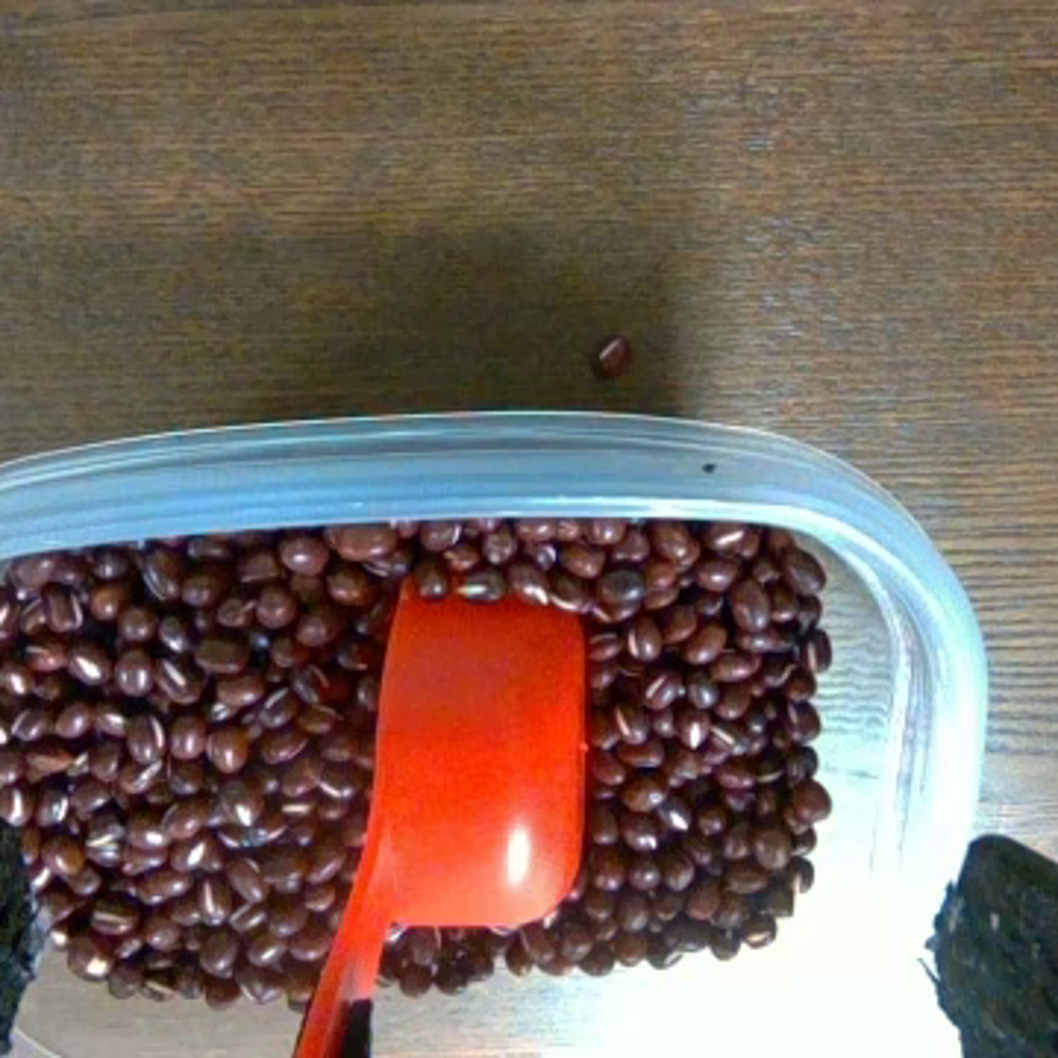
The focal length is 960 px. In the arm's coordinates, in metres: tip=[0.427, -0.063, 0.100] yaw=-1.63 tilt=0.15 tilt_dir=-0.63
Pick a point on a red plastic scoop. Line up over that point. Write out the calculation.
Red plastic scoop: at (480, 783)
Going straight down, the gripper lands at: (474, 671)
Gap right in the image ≈ 0.000 m
Gap up in the image ≈ -0.014 m
Image right, in the arm's axes = (cos(yaw), sin(yaw)) = (cos(-1.63), sin(-1.63)) = (-0.059, -0.998)
Image up, in the arm's axes = (-sin(yaw), cos(yaw)) = (0.998, -0.059)
Move = gap right · image right + gap up · image up = 0.000 · (-0.059, -0.998) + (-0.014) · (0.998, -0.059) = (-0.014, 0.001) m
Goal = tip + move = (0.427, -0.063) + (-0.014, 0.001) = (0.413, -0.062) m
Distance to move = √((-0.014)² + 0.001²) = 0.014 m
Lined up before the move (within 0.02 m)? 0.014 < 0.02, so yes
